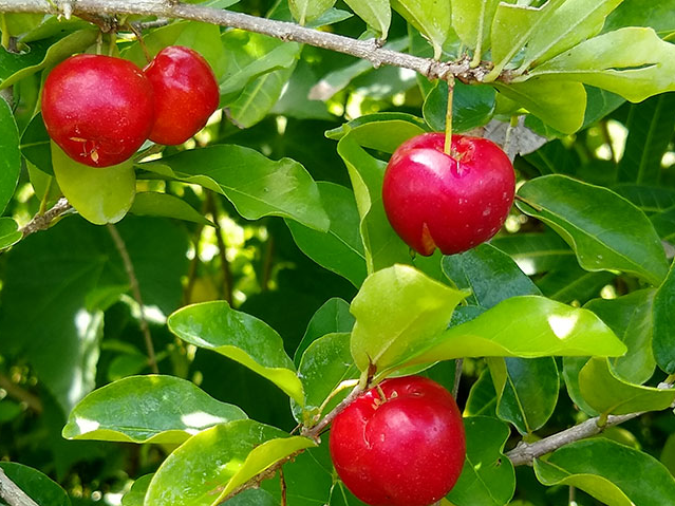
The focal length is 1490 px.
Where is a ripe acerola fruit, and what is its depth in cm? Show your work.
Position in the image: (448, 192)
Edge pixels: (383, 204), (514, 179)
Span in pixels = sqrt((514 - 383)**2 + (204 - 179)**2) = 133 px
Real span ~ 2.4 cm
Distance = focal length * real span / span in pixels = 1490 * 2.4 / 133 = 26.9 cm
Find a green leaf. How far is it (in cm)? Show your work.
Position in the image: (524, 334)
Edge pixels: (404, 359), (608, 330)
Span in pixels = sqrt((608 - 404)**2 + (359 - 330)**2) = 206 px
Real span ~ 3.4 cm
Distance = focal length * real span / span in pixels = 1490 * 3.4 / 206 = 24.6 cm
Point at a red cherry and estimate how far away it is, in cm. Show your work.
Position in the image: (399, 444)
Edge pixels: (343, 482), (455, 406)
Span in pixels = sqrt((455 - 343)**2 + (482 - 406)**2) = 135 px
Real span ~ 2.4 cm
Distance = focal length * real span / span in pixels = 1490 * 2.4 / 135 = 26.5 cm
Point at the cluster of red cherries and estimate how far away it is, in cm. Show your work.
Position in the image: (127, 102)
Edge pixels: (42, 117), (218, 88)
Span in pixels = sqrt((218 - 42)**2 + (117 - 88)**2) = 178 px
Real span ~ 3.4 cm
Distance = focal length * real span / span in pixels = 1490 * 3.4 / 178 = 28.5 cm
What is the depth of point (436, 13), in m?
0.28
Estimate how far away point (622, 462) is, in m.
0.29
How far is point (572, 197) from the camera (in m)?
0.32
